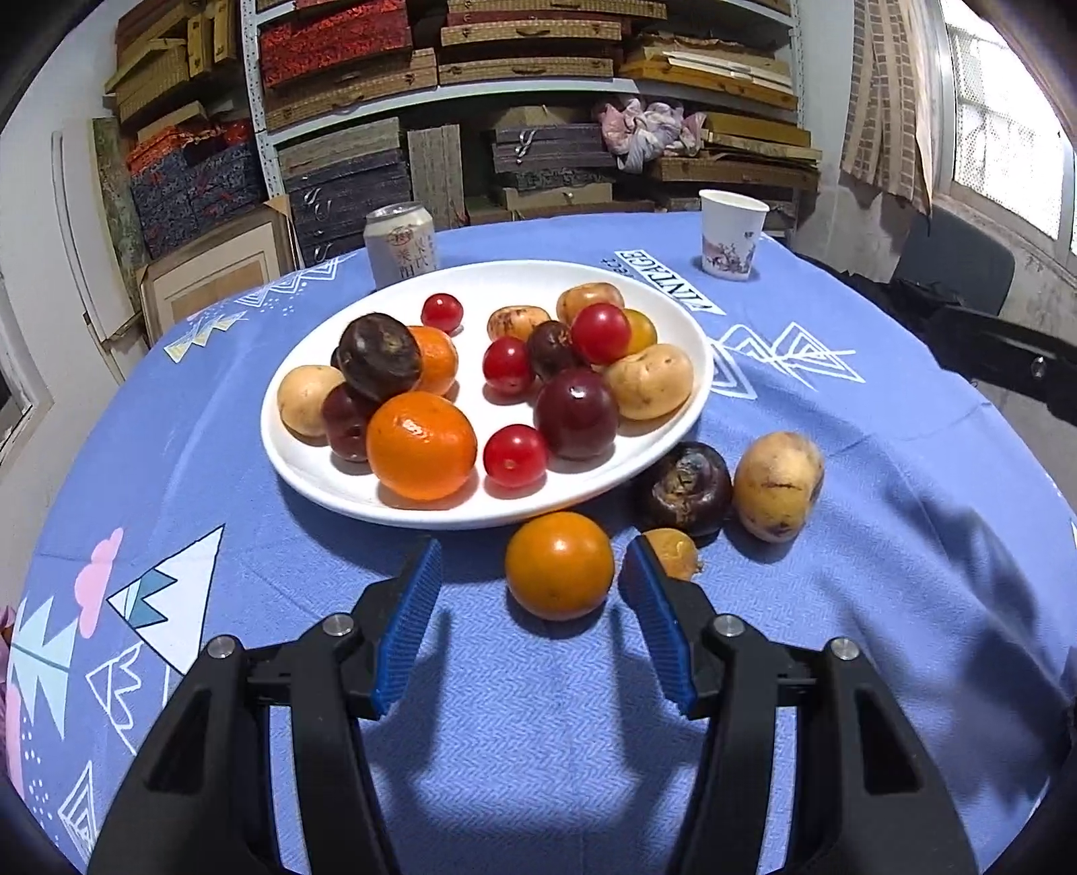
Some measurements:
**Sweeping across the image from its right edge, which of the paper cup or the small orange fruit near (421, 441) would the gripper draw level with first?**
The paper cup

**Would the paper cup need a longer hook than the small orange fruit near (421, 441) to pull it in to the camera?**
Yes

**Imagine showing someone this image flipped left-to-right; which object would they see farther left, the red cherry tomato near (513, 453) or the paper cup?**
The paper cup

